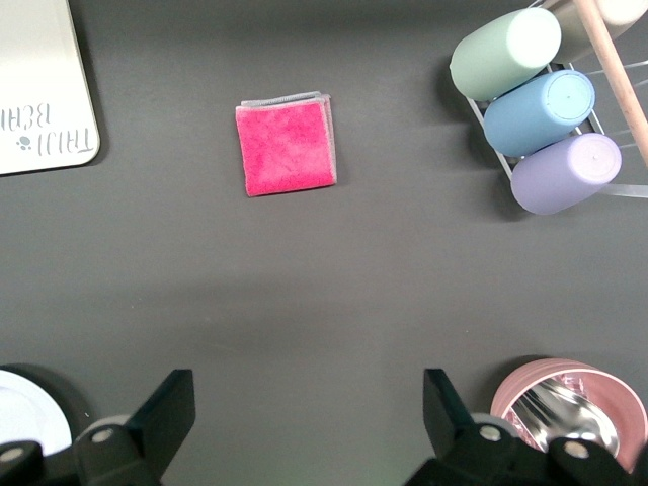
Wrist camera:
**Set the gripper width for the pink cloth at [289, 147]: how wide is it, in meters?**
~0.122 meters

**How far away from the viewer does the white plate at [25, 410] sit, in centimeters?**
~58.3 centimeters

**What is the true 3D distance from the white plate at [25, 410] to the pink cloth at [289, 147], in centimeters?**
~55.5 centimeters

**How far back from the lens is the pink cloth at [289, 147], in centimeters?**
~51.2 centimeters

